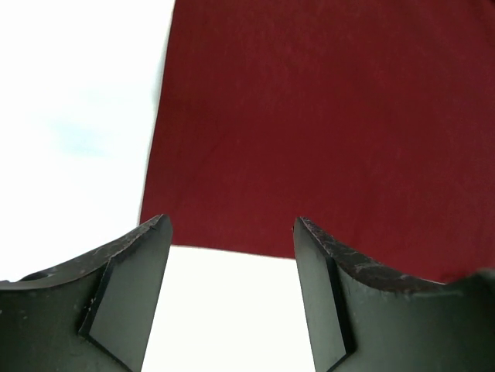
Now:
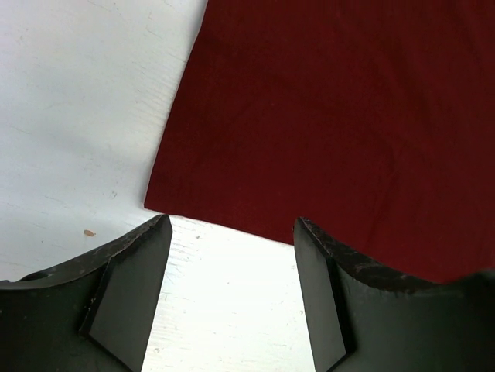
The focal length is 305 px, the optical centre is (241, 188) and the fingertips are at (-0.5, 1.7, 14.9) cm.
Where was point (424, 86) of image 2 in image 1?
[390, 97]
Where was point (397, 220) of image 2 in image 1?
[381, 225]
